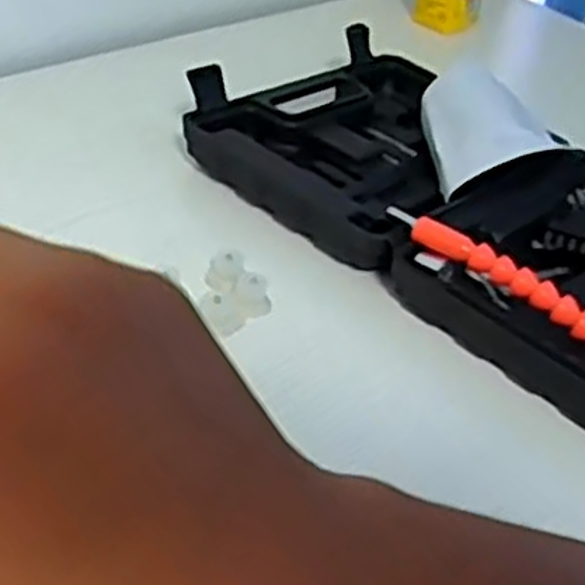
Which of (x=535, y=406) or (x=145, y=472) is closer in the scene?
(x=145, y=472)

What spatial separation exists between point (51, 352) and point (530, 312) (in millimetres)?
385

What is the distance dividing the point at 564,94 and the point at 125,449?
0.994 meters

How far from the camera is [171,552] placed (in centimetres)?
13.3

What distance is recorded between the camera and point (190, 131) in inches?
23.28

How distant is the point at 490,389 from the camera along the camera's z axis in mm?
488

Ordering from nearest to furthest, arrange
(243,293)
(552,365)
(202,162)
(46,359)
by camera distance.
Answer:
(46,359) → (552,365) → (243,293) → (202,162)

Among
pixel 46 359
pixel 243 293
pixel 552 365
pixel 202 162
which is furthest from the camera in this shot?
pixel 202 162

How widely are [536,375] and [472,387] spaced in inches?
1.53

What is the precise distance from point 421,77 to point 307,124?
12.8 centimetres

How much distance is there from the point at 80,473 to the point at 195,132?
48.0 cm

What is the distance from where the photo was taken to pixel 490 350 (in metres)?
0.483

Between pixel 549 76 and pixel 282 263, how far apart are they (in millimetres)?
622

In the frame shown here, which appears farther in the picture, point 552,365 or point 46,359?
point 552,365

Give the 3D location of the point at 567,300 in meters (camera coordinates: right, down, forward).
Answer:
(0.139, 0.005, 0.472)

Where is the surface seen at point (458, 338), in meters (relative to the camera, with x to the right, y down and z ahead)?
(0.089, 0.025, 0.497)

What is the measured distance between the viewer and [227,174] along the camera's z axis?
1.896ft

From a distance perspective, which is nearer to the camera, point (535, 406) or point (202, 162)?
point (535, 406)

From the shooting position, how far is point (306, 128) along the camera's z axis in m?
0.624

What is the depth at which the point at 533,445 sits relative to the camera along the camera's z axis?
47.9 centimetres

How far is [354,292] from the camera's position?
53.1 centimetres

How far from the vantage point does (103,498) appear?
128 mm

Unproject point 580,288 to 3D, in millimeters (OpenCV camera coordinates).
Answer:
(166, -2, 539)
